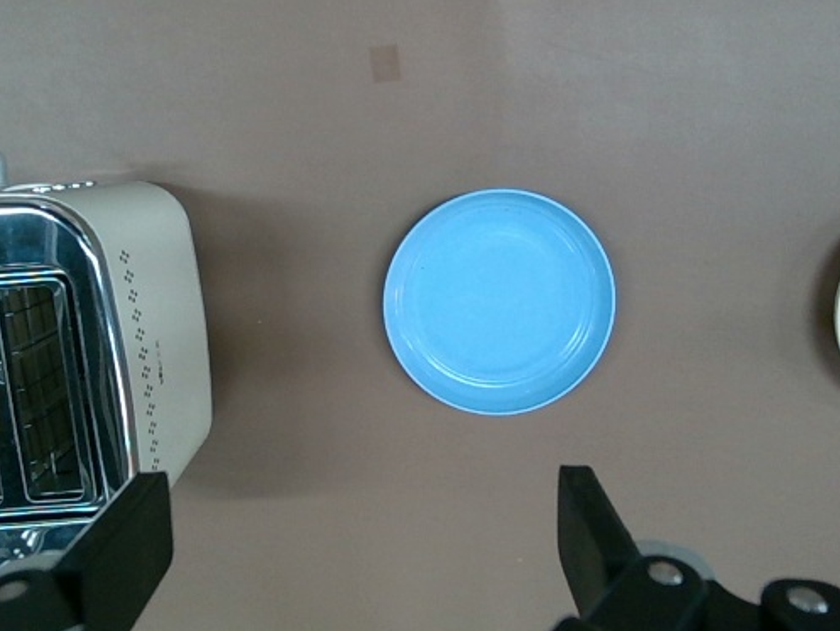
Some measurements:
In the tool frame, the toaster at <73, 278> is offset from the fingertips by 193 mm to the left, 17 mm up and 230 mm forward.
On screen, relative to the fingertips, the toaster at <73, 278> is higher.
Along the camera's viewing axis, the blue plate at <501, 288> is 574 mm out.
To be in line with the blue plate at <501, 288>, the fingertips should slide 88 mm to the right.
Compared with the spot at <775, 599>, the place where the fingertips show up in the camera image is higher.
